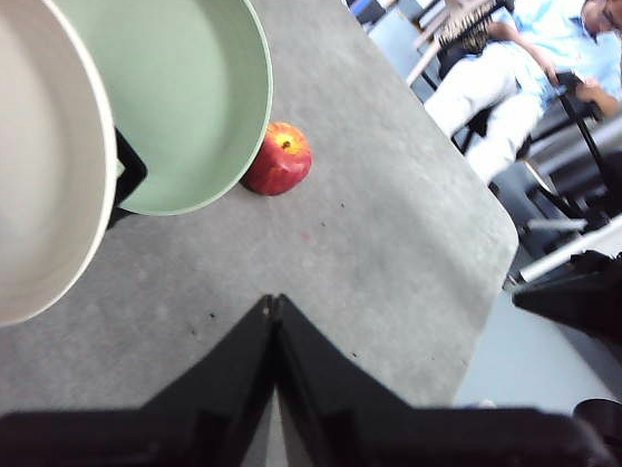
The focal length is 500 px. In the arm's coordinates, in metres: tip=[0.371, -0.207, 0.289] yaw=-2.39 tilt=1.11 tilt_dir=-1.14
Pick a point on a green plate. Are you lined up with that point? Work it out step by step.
Green plate: pixel (172, 35)
Spot straight below the gripper: below the image
Error right in the image ≈ -0.009 m
Error up in the image ≈ 0.279 m
Image right, in the arm's axes = (cos(yaw), sin(yaw)) = (cos(-2.39), sin(-2.39)) = (-0.731, -0.683)
Image up, in the arm's axes = (-sin(yaw), cos(yaw)) = (0.683, -0.731)
Move = error right × image right + error up × image up = -0.009 × (-0.731, -0.683) + 0.279 × (0.683, -0.731) = (0.197, -0.198) m
Goal = tip + move = (0.371, -0.207) + (0.197, -0.198) = (0.568, -0.405) m
Distance to move = √(0.197² + (-0.198)²) = 0.279 m
Lined up (within 0.02 m)? 0.279 ≥ 0.02, so no
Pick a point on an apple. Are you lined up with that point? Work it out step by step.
Apple: pixel (281, 164)
Spot straight below the gripper: below the image
Error right in the image ≈ 0.138 m
Error up in the image ≈ 0.283 m
Image right, in the arm's axes = (cos(yaw), sin(yaw)) = (cos(-2.39), sin(-2.39)) = (-0.731, -0.683)
Image up, in the arm's axes = (-sin(yaw), cos(yaw)) = (0.683, -0.731)
Move = error right × image right + error up × image up = 0.138 × (-0.731, -0.683) + 0.283 × (0.683, -0.731) = (0.092, -0.301) m
Goal = tip + move = (0.371, -0.207) + (0.092, -0.301) = (0.463, -0.508) m
Distance to move = √(0.092² + (-0.301)²) = 0.315 m
Lined up (within 0.02 m)? 0.315 ≥ 0.02, so no
